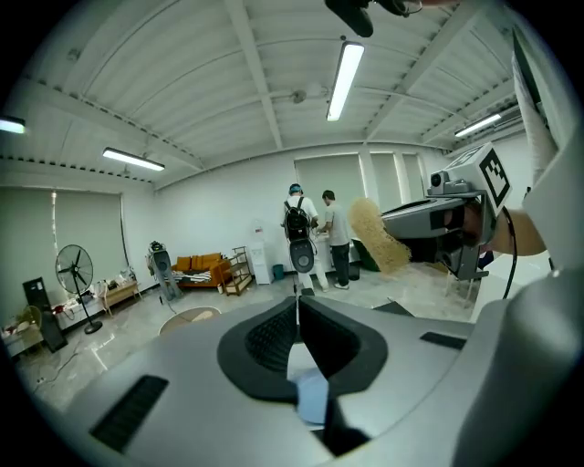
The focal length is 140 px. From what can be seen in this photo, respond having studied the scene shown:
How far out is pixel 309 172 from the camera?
2929 mm

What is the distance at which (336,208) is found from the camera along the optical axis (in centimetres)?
199.5

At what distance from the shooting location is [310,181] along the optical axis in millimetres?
2942

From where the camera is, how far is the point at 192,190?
2.86 metres

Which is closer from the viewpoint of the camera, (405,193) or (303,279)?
(303,279)

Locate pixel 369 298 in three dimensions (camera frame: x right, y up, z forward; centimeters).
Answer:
(104.5, -94.0, 165.5)

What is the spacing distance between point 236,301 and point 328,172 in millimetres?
3165

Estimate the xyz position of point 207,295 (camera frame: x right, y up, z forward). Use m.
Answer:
(-1.676, -1.251, 2.287)

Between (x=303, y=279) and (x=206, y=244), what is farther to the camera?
(x=206, y=244)

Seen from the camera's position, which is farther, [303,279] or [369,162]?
[369,162]

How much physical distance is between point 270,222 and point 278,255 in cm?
75.1

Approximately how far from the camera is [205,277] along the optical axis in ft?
7.77

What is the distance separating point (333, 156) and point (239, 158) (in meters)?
2.10

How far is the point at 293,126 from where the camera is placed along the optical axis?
2155 millimetres

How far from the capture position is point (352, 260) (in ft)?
9.06

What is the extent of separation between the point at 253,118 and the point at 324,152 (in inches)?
67.29

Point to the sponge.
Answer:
(380, 238)

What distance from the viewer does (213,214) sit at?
2.90 metres
